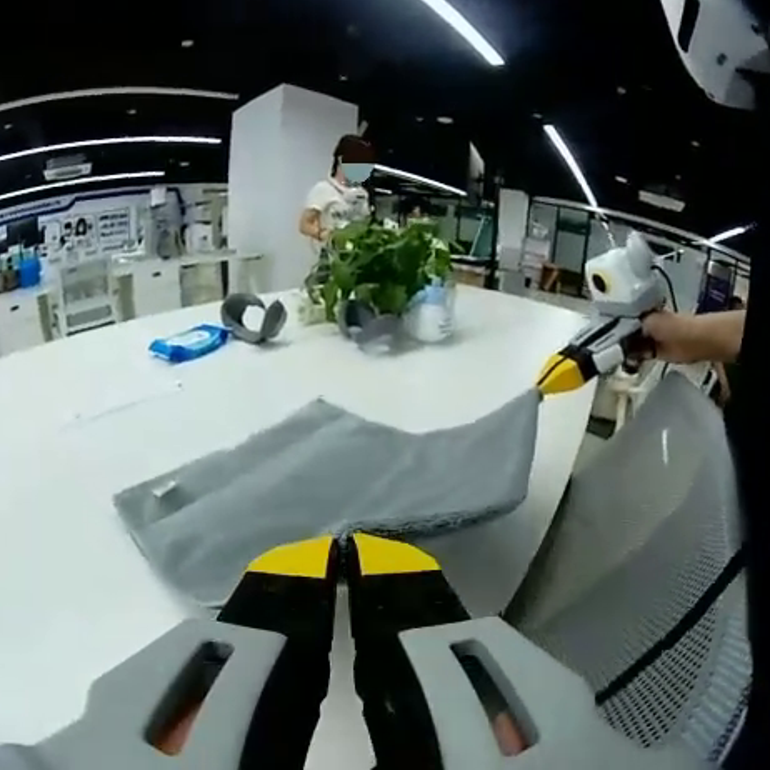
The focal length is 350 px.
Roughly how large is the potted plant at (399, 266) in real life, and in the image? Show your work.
Real size: about 39.4 cm
Edges: (308, 287), (451, 255)
Size in the image = sqrt((451 - 308)^2 + (287 - 255)^2) = 147 px
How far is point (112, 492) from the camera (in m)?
0.32
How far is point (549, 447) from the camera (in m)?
0.46
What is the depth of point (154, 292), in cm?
239.4
